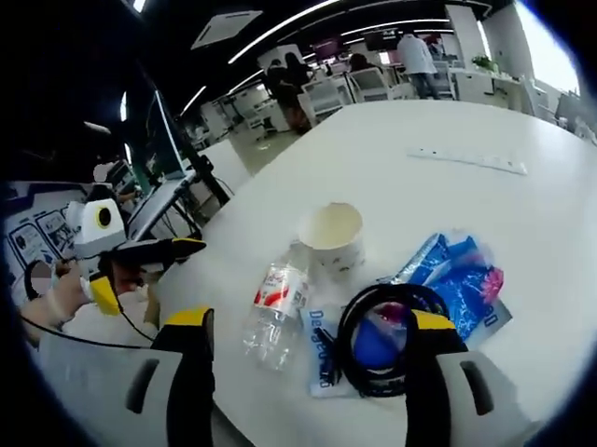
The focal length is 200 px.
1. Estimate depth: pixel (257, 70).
about 4026 mm
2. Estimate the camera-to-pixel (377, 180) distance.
about 355 mm
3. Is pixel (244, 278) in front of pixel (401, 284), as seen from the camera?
no
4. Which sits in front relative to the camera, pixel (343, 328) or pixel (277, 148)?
pixel (343, 328)
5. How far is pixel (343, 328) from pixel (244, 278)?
about 191 mm
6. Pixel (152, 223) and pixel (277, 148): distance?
about 3153 mm
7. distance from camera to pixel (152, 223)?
about 342 mm
